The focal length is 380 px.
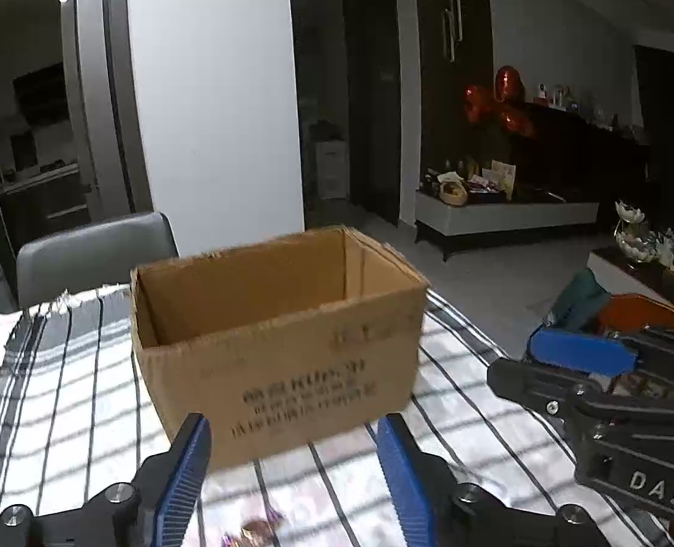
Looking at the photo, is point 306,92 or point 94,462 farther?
point 306,92

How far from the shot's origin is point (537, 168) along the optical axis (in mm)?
2699

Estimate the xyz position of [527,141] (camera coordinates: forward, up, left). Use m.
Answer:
(2.583, 1.078, -1.515)

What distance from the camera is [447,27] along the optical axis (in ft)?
6.821

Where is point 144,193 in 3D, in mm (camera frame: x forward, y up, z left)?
(1260, 322, 706)

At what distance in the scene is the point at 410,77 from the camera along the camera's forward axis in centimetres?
237.2

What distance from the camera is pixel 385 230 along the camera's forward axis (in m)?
2.962

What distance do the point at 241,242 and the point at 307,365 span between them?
1285mm

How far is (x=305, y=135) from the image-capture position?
139.73 inches

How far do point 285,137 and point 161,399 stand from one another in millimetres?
1311

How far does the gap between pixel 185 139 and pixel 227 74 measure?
11.27 inches

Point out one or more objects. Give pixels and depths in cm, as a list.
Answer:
- wrapped candy [253, 532]: 22.9 cm
- checked tablecloth [65, 424]: 32.2 cm
- open cardboard box [286, 362]: 26.5 cm

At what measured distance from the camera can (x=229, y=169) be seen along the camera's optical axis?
135.4cm

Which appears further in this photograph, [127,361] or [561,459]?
[127,361]

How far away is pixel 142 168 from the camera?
1.221 meters

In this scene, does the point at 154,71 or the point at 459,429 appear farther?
the point at 154,71

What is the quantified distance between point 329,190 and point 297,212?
2226 mm

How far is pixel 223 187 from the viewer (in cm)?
137.3
